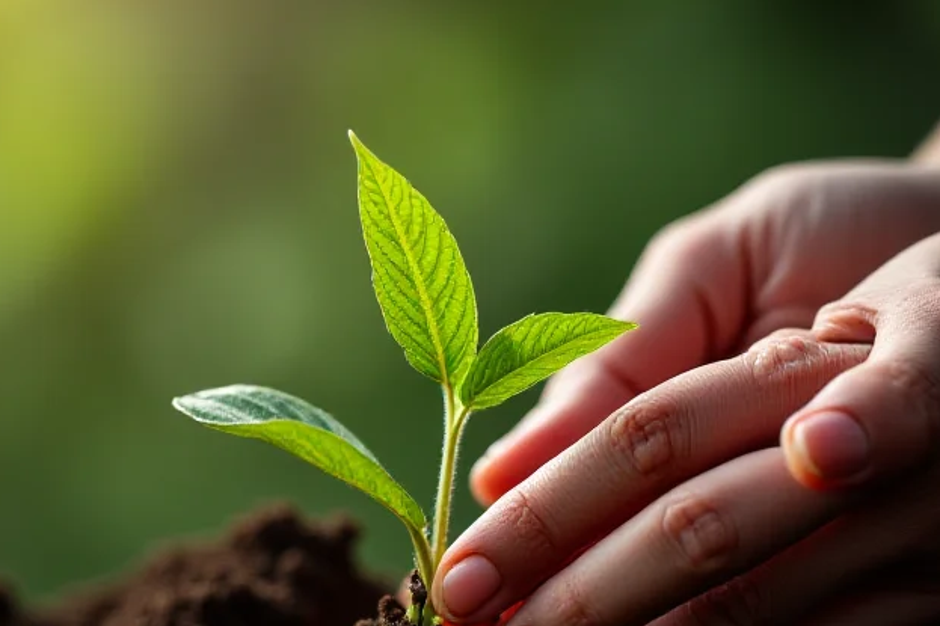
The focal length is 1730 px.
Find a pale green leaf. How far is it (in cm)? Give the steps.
Location: (299, 438)
Endpoints: (184, 395), (423, 513)
Span in the image = sqrt((423 - 184)**2 + (513 - 395)**2) = 267 px
Physical span ~ 4.5 cm
Depth = focal length * physical span / span in the image = 1730 * 4.5 / 267 = 29.2 cm
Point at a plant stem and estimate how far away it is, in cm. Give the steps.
Location: (441, 513)
Endpoints: (420, 622), (456, 395)
Span in the image = sqrt((456 - 420)**2 + (622 - 395)**2) = 230 px
Physical span ~ 4.2 cm
Depth = focal length * physical span / span in the image = 1730 * 4.2 / 230 = 31.6 cm
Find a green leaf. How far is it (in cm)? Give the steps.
Location: (415, 273)
Endpoints: (349, 131), (457, 385)
Span in the image = sqrt((457 - 349)**2 + (385 - 131)**2) = 276 px
Physical span ~ 4.8 cm
Depth = focal length * physical span / span in the image = 1730 * 4.8 / 276 = 30.1 cm
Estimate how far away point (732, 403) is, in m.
0.312
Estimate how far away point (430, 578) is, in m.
0.317
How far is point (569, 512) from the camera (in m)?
0.313
